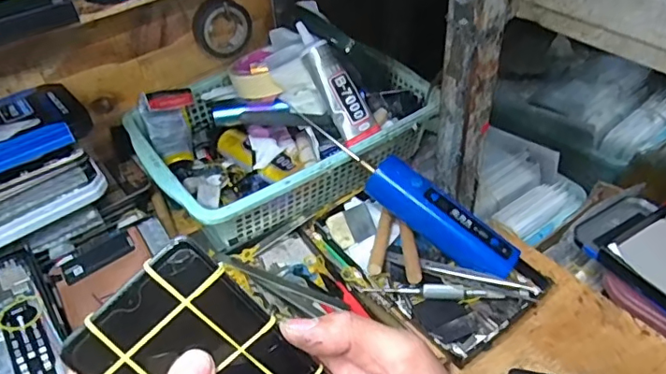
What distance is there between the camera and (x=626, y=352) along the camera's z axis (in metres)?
0.39

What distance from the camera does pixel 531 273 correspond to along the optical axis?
427mm

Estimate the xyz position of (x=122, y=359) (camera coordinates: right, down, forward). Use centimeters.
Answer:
(-9.4, 7.7, 23.7)

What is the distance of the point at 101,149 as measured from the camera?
53.7 cm

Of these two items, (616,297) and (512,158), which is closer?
(616,297)

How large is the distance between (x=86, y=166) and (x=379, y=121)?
26.8 cm

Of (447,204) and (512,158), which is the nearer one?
(447,204)

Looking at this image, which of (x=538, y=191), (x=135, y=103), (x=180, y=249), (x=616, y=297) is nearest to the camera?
(x=180, y=249)

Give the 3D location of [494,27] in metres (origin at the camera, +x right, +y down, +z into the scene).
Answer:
(0.110, -0.109, 0.365)

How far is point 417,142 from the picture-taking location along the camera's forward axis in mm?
530

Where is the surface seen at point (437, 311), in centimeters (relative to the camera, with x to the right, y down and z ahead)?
(8.2, 9.8, 41.9)

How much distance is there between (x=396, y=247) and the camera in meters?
0.45

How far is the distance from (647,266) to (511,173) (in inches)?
7.65

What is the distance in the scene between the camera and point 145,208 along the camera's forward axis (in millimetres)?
512

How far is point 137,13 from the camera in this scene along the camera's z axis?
1.557ft

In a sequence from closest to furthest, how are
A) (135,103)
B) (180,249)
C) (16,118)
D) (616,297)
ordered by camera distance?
(180,249)
(16,118)
(616,297)
(135,103)

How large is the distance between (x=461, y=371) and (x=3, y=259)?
36.3cm

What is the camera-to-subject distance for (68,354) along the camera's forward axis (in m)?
0.23

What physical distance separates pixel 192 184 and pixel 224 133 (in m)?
0.07

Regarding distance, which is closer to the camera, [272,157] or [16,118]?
[16,118]

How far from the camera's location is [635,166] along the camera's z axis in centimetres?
62.9

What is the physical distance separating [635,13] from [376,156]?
0.25 metres

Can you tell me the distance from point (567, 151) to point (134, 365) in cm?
63.4
